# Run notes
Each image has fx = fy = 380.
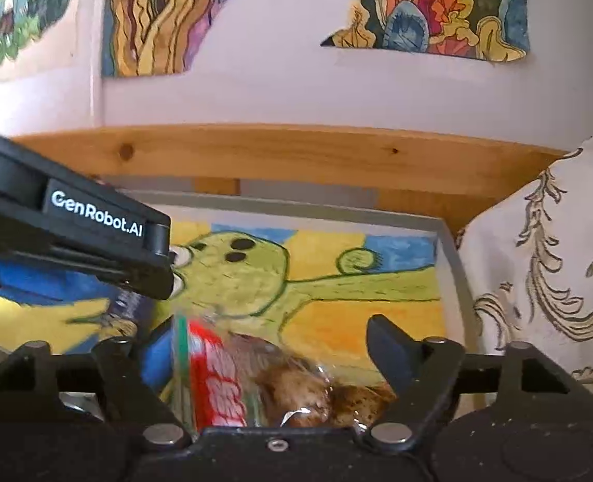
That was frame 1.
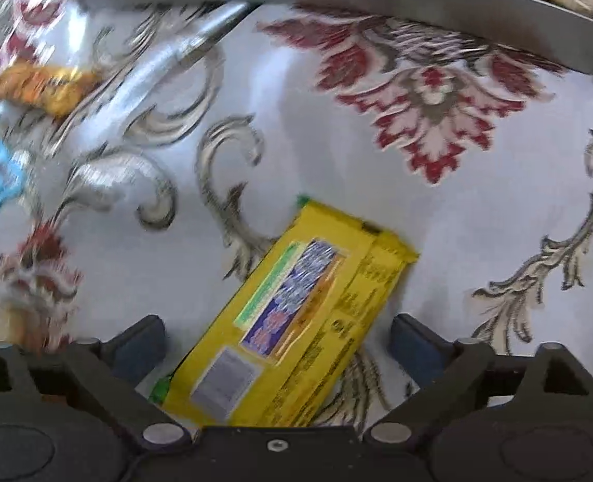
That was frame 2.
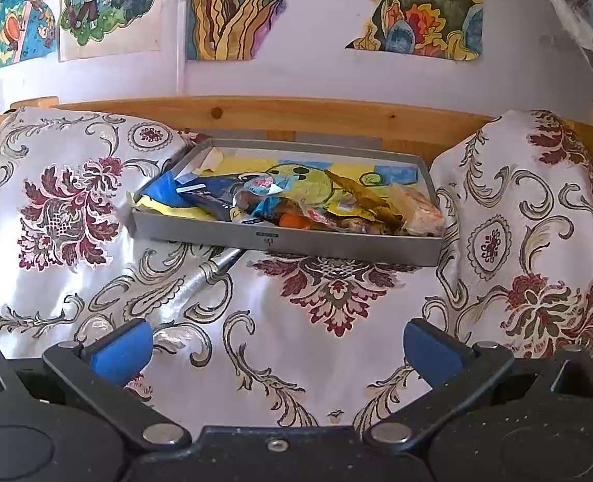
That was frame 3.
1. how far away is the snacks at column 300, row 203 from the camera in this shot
43.1 centimetres
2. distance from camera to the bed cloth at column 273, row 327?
35.5 centimetres
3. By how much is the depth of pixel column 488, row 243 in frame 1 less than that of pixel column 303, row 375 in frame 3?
6.7 centimetres
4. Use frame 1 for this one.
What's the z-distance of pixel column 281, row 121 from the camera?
42.6 centimetres
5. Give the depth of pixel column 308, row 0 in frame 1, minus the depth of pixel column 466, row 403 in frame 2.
30.5 centimetres
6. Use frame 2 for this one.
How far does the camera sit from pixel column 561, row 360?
7.4 centimetres
